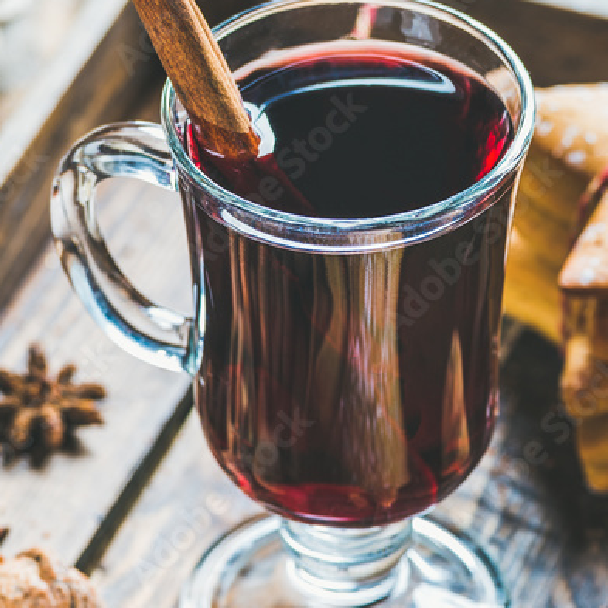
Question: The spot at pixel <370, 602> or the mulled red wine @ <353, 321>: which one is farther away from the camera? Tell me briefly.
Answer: The spot at pixel <370, 602>, it's more distant.

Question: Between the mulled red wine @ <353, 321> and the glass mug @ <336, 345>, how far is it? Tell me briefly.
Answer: That's roughly 0.7 centimetres.

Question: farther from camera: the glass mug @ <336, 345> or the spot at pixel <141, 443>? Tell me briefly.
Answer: It would be the spot at pixel <141, 443>.

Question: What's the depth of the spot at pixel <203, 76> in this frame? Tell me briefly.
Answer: It's about 47.7 centimetres away.

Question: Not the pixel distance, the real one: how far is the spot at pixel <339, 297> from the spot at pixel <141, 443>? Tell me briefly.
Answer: About 12.7 centimetres.

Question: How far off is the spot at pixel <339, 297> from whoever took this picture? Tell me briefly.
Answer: Around 47.6 centimetres.

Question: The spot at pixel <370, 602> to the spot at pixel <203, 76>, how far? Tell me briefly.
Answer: They're about 13.9 centimetres apart.

